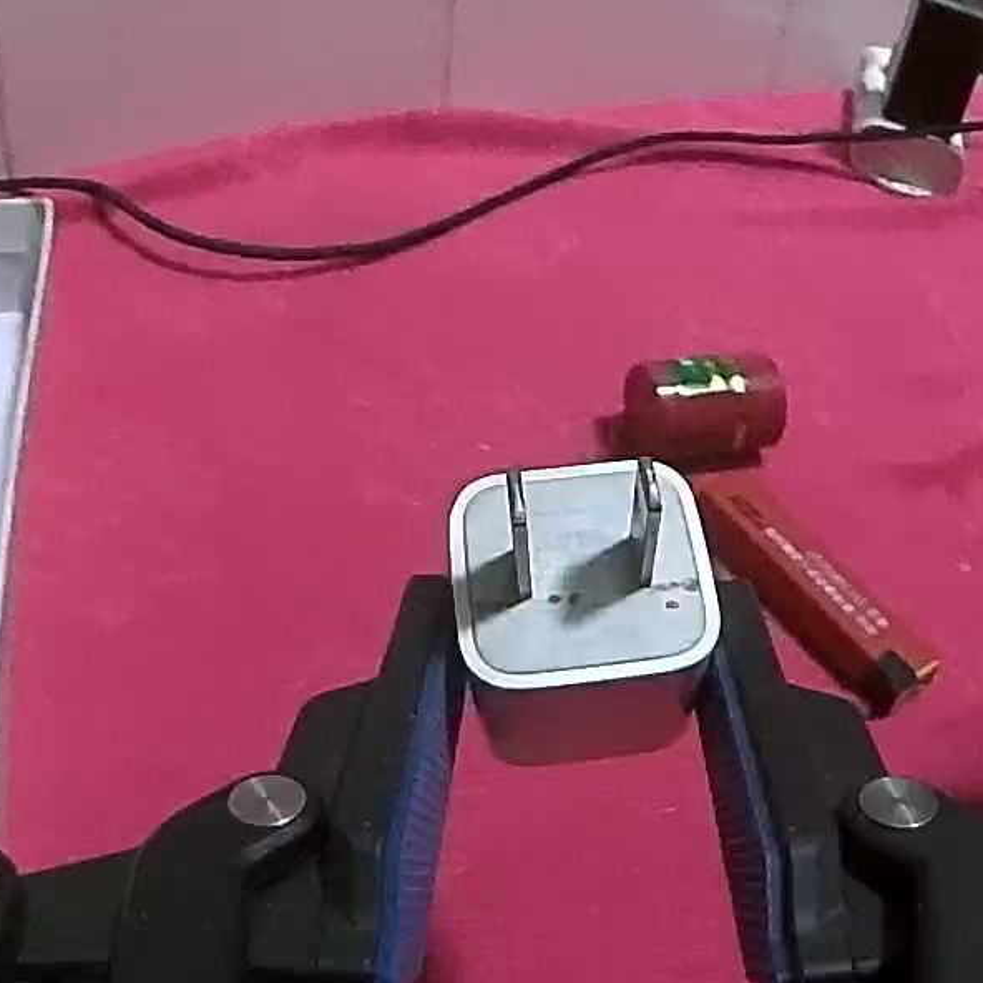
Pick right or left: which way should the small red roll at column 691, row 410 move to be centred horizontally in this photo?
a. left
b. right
a. left
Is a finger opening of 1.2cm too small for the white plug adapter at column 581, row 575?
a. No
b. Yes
b. Yes
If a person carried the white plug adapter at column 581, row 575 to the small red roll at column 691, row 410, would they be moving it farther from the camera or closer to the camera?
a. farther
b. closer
a. farther
